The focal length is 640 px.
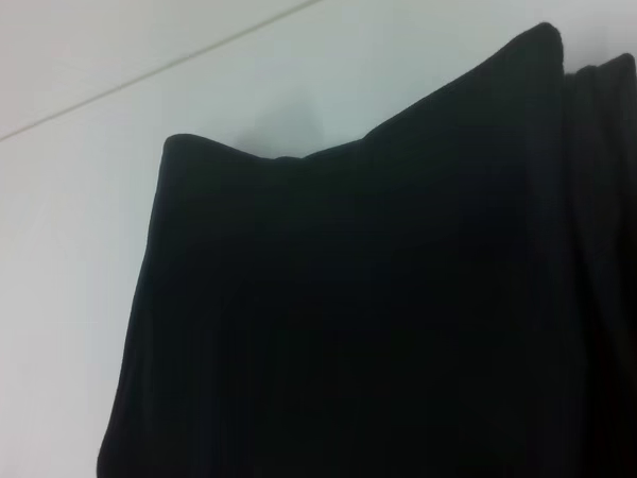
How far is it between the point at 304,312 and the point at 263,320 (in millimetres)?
25

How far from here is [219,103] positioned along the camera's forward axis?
0.404 meters

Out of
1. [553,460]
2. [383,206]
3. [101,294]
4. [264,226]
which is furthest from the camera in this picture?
[101,294]

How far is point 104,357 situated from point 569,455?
0.286 metres

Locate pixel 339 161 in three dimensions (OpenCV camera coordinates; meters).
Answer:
(0.010, -0.038, 0.317)

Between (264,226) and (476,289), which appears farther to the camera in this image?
(264,226)

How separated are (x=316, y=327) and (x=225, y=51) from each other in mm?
210

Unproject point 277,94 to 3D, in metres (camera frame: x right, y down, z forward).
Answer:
(-0.023, -0.083, 0.370)

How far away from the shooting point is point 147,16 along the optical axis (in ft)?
1.626

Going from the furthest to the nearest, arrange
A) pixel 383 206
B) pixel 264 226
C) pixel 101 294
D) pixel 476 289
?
1. pixel 101 294
2. pixel 264 226
3. pixel 383 206
4. pixel 476 289

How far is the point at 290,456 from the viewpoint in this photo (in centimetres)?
28.5

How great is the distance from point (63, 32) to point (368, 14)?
35.8 cm

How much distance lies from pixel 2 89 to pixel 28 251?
21.7 centimetres

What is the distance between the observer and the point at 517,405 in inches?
9.00

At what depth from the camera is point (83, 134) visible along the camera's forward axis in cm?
50.6

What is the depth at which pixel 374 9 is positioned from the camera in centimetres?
34.0

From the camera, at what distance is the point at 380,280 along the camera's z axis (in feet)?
0.919

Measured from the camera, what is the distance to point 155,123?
444 millimetres

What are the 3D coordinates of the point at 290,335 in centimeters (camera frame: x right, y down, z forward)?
(-1.3, 4.5, 30.3)

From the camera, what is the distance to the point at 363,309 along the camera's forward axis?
282 mm

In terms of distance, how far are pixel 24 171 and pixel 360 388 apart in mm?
405

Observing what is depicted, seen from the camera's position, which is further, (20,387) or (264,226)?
(20,387)

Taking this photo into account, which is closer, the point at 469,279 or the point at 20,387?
the point at 469,279
